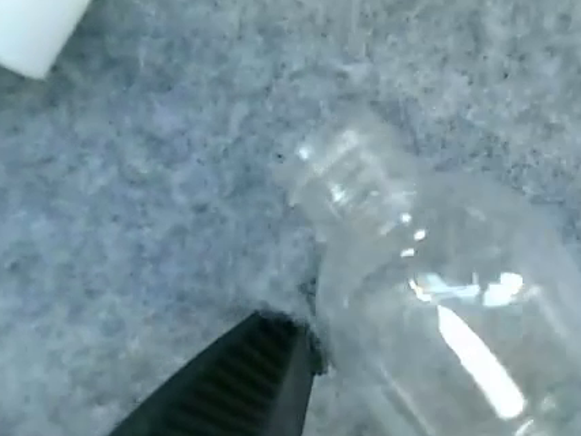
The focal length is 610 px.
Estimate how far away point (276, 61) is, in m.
0.109
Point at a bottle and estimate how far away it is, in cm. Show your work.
Location: (459, 312)
Endpoints: (362, 395), (563, 247)
Size in pixels = sqrt((563 - 362)**2 + (395 - 247)**2) = 250 px
True size ~ 5.0 cm
Depth = focal length * true size / size in pixels = 610 * 5.0 / 250 = 12.2 cm
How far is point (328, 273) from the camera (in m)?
0.116
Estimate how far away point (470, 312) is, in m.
0.116
